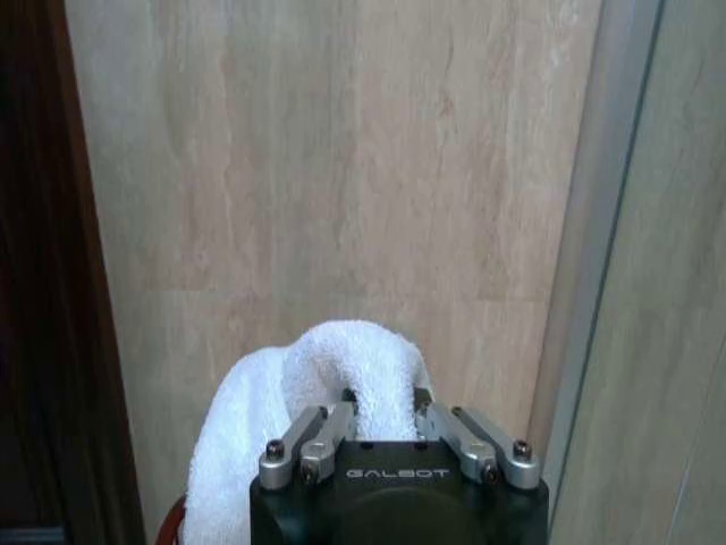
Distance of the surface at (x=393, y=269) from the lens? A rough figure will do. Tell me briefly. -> Looks like 42 cm.
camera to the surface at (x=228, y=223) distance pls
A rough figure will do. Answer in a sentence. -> I'd say 40 cm.
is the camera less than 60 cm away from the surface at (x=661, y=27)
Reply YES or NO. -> YES
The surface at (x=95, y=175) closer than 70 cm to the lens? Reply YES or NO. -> YES
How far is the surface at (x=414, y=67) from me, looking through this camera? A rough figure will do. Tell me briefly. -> 37 cm or so.
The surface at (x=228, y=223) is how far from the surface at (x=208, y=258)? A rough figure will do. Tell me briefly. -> Roughly 4 cm.
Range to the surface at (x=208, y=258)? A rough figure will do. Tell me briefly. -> 41 cm, roughly.
